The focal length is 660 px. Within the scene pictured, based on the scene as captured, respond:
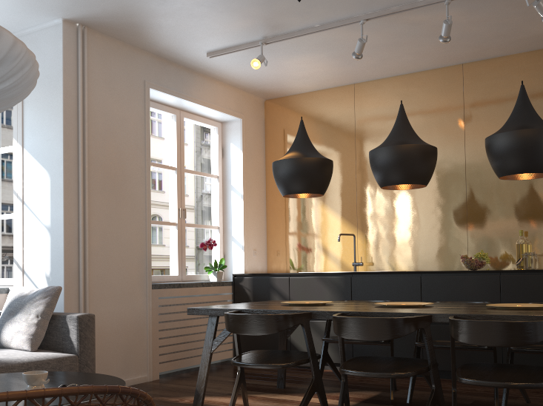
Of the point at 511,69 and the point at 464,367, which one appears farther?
the point at 511,69

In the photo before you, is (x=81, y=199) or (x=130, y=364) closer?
(x=81, y=199)

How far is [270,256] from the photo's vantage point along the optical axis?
7.09m

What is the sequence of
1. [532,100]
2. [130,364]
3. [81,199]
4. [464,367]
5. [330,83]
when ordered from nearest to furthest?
[464,367], [81,199], [130,364], [532,100], [330,83]

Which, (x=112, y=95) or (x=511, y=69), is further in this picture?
(x=511, y=69)

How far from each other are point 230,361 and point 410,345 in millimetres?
1932

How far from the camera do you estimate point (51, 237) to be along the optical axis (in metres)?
4.76

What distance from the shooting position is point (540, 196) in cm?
576

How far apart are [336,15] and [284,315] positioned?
97.9 inches

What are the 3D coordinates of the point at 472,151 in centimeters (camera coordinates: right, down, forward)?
(182, -46, 609)

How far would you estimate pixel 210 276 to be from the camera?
6412 mm

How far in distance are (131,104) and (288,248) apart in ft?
7.96

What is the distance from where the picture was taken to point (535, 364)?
16.4 ft

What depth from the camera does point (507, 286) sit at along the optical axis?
5158mm

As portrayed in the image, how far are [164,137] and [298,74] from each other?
46.9 m

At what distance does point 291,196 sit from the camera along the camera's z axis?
457 centimetres

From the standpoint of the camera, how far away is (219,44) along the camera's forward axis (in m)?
5.51

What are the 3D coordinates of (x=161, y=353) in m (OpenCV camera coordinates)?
(-0.94, 1.29, 5.49)

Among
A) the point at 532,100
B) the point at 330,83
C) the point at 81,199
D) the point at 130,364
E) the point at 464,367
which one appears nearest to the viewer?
the point at 464,367

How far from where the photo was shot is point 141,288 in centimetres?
535

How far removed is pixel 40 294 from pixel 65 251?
64 centimetres

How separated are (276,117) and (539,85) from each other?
8.61 ft

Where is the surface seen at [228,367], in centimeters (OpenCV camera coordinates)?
(-40, 156, 608)
